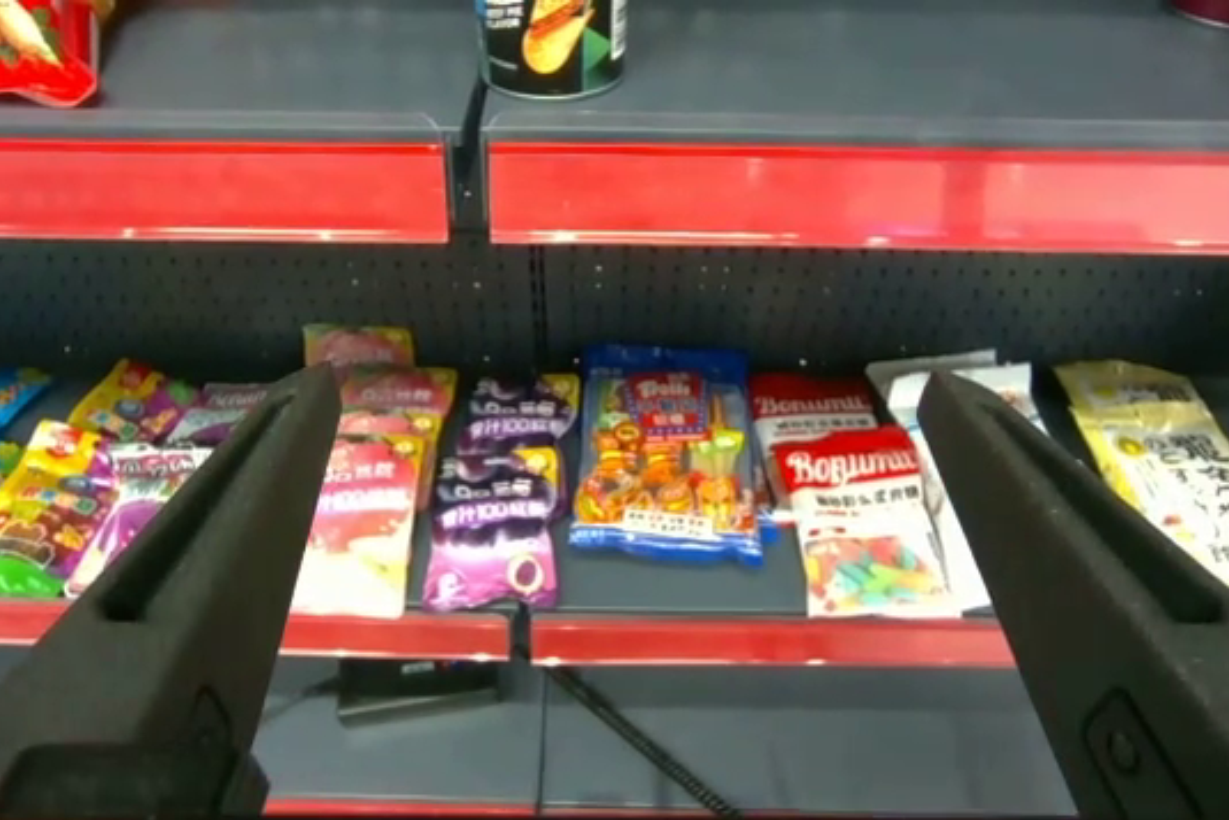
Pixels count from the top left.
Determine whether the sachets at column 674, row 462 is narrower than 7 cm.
no
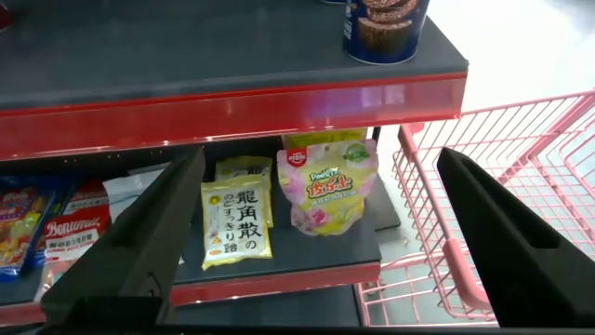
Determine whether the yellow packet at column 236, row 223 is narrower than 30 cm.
yes
